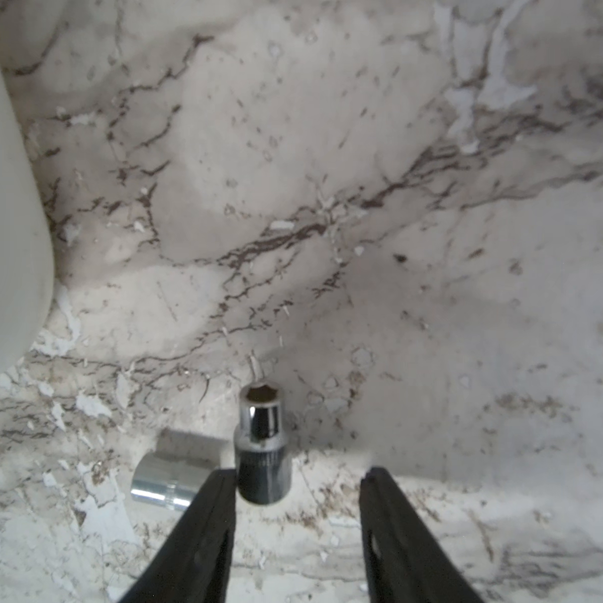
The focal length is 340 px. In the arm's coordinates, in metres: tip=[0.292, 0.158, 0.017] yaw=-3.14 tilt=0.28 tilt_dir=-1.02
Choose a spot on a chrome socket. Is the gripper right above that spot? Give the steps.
Chrome socket: pixel (171, 478)
Where the gripper would land: (293, 479)
Gap right in the image ≈ -0.038 m
Gap up in the image ≈ -0.004 m
Image right, in the arm's axes = (cos(yaw), sin(yaw)) = (cos(-3.14), sin(-3.14)) = (-1.000, -0.002)
Image up, in the arm's axes = (-sin(yaw), cos(yaw)) = (0.002, -1.000)
Move = gap right * image right + gap up * image up = -0.038 * (-1.000, -0.002) + (-0.004) * (0.002, -1.000) = (0.038, 0.004) m
Goal = tip + move = (0.292, 0.158) + (0.038, 0.004) = (0.330, 0.162) m
Distance to move = sqrt(0.038^2 + 0.004^2) = 0.038 m
Lined up (within 0.02 m)? 0.038 >= 0.02, so no
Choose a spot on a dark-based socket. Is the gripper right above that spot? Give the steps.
Dark-based socket: pixel (264, 453)
Where the gripper would land: (293, 479)
Gap right in the image ≈ -0.008 m
Gap up in the image ≈ 0.010 m
Image right, in the arm's axes = (cos(yaw), sin(yaw)) = (cos(-3.14), sin(-3.14)) = (-1.000, -0.002)
Image up, in the arm's axes = (-sin(yaw), cos(yaw)) = (0.002, -1.000)
Move = gap right * image right + gap up * image up = -0.008 * (-1.000, -0.002) + 0.010 * (0.002, -1.000) = (0.008, -0.010) m
Goal = tip + move = (0.292, 0.158) + (0.008, -0.010) = (0.300, 0.148) m
Distance to move = sqrt(0.008^2 + (-0.010)^2) = 0.013 m
Lined up (within 0.02 m)? 0.013 < 0.02, so yes
